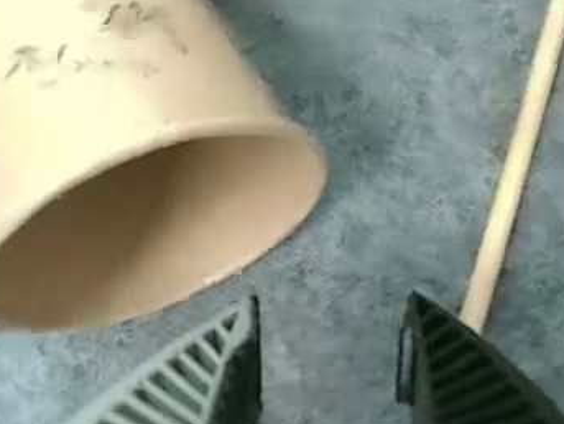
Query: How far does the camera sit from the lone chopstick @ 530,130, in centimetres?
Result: 15.3
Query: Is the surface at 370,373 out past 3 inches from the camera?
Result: yes
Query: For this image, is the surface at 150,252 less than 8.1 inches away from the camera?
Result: yes
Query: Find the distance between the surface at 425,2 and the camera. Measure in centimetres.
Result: 16.3
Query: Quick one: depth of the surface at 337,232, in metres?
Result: 0.158
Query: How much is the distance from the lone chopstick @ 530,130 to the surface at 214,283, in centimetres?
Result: 7.3
